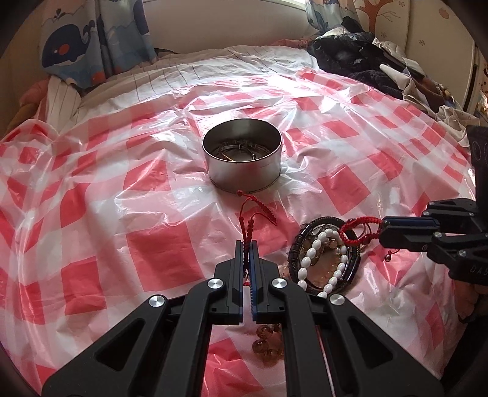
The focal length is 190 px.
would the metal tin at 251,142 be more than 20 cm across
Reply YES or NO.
NO.
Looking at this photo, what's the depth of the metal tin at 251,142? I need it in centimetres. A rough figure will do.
Roughly 26 cm.
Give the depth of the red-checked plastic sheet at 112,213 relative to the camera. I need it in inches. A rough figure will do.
Roughly 6 in.
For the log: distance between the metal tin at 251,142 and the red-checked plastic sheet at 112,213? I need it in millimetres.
Roughly 203 mm.
